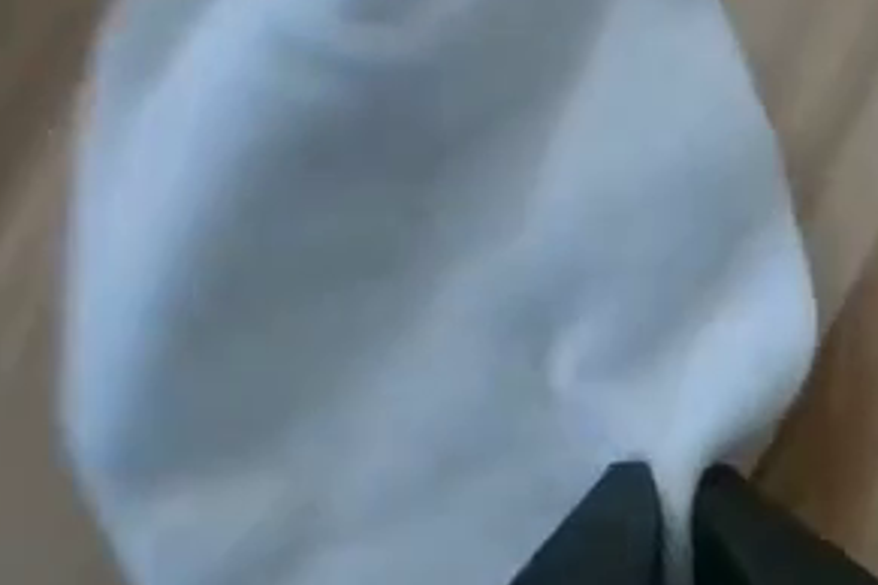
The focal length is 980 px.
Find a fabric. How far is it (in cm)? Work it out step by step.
Position in the image: (442, 290)
Opposite edges: (72, 234), (807, 360)
Size in pixels = sqrt((807 - 72)^2 + (360 - 234)^2) = 746 px
Actual size: about 8.1 cm
Distance = focal length * actual size / size in pixels = 980 * 8.1 / 746 = 10.6 cm
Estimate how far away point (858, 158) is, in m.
0.118
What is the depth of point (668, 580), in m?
0.095
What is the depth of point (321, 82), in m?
0.101
